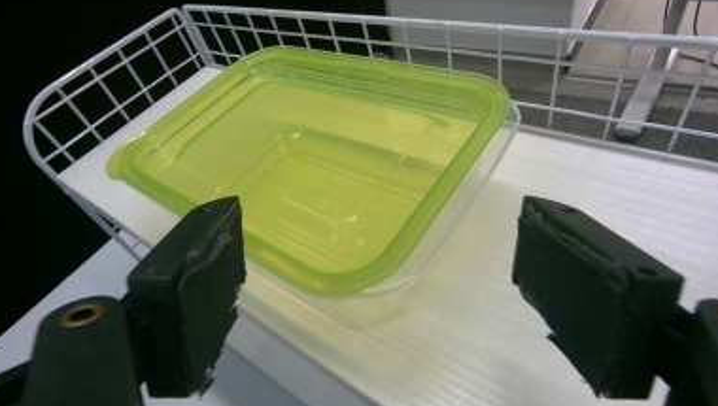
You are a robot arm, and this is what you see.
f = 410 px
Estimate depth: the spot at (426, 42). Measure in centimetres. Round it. Somewhere near 179 centimetres.
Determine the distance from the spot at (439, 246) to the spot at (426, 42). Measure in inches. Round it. I'd say 71 inches.
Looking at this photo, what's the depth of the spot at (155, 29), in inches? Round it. Looks like 42 inches.
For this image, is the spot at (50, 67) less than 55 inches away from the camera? yes
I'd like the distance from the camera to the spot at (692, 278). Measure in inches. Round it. It's roughly 6 inches from the lens.
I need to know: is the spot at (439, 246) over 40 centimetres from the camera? no
